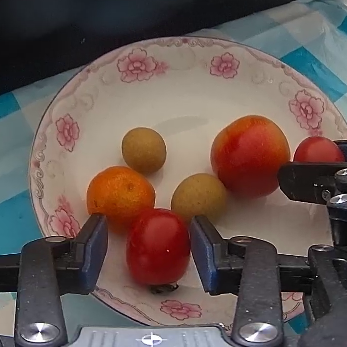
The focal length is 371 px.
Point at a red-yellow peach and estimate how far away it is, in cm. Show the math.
Location: (248, 155)
Edges: (220, 181), (284, 133)
Span in the image = √((284 − 220)² + (181 − 133)²) = 80 px
Actual span ≈ 4.1 cm
Depth = focal length × actual span ÷ span in the image = 371 × 4.1 ÷ 80 = 19.0 cm
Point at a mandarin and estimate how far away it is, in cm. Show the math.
Location: (120, 192)
Edges: (97, 174), (136, 216)
Span in the image = √((136 − 97)² + (216 − 174)²) = 57 px
Actual span ≈ 2.8 cm
Depth = focal length × actual span ÷ span in the image = 371 × 2.8 ÷ 57 = 18.2 cm
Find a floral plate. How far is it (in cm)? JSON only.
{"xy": [132, 61], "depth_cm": 23.4}
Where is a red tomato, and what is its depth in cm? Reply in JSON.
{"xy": [157, 243], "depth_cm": 15.9}
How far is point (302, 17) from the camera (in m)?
0.32
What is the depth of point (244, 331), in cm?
6.2
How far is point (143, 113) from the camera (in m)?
0.23
